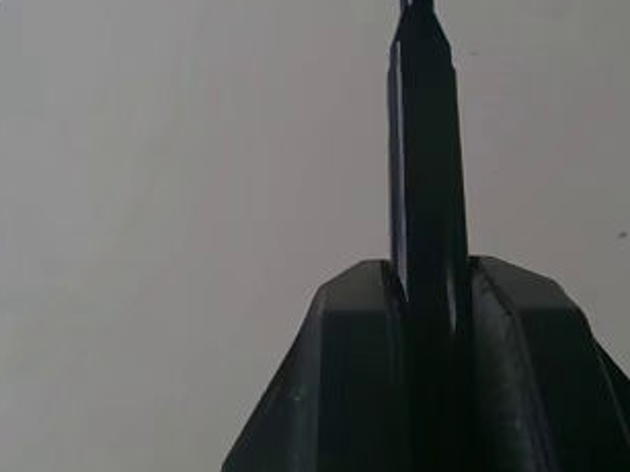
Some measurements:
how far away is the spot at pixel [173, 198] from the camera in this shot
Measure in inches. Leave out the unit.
8.5
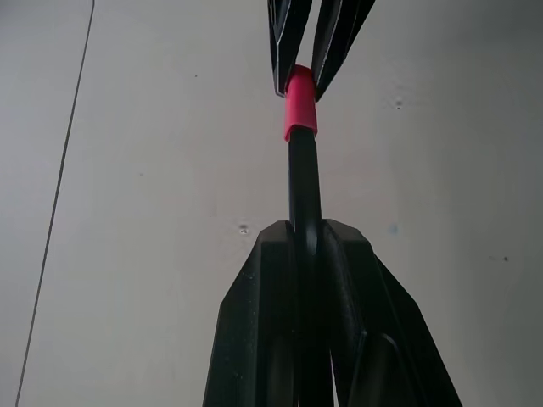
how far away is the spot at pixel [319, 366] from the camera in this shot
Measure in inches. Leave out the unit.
2.9
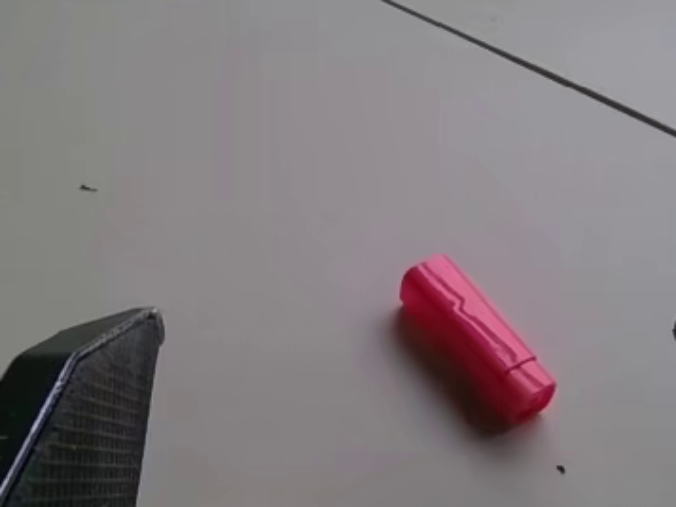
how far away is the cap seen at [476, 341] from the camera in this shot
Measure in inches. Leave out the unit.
5.2
